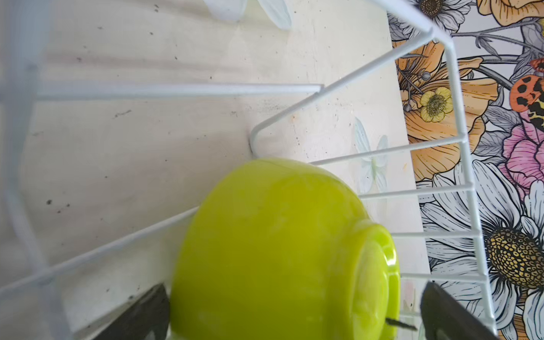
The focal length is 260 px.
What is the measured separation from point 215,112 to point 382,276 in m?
0.122

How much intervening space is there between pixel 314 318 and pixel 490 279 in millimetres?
569

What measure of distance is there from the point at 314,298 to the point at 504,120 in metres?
0.502

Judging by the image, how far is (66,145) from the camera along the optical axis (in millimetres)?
110

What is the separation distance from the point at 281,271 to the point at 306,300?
0.011 meters

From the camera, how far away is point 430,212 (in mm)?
507

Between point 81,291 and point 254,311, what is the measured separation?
73 mm

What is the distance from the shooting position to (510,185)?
1.332 feet

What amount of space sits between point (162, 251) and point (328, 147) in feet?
0.542

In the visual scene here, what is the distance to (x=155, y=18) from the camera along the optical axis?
0.451 feet

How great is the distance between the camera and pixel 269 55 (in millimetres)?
196

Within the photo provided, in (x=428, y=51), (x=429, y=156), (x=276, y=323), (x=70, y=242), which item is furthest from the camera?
(x=429, y=156)

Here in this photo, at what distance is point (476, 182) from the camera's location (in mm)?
439

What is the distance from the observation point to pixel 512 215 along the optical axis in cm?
41.5

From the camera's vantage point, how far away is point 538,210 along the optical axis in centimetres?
38.9

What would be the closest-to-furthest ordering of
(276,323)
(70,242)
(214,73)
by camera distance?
(276,323), (70,242), (214,73)

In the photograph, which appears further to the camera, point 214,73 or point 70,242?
point 214,73

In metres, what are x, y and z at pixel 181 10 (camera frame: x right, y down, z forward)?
(-0.051, -0.085, 0.148)

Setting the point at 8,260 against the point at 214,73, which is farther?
the point at 214,73

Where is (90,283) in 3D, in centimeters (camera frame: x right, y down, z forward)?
(-7.2, 4.2, 11.3)

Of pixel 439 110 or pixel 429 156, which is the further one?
pixel 429 156

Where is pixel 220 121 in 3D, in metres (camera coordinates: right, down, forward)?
(-0.031, -0.029, 0.162)

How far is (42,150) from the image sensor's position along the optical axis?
0.106 m
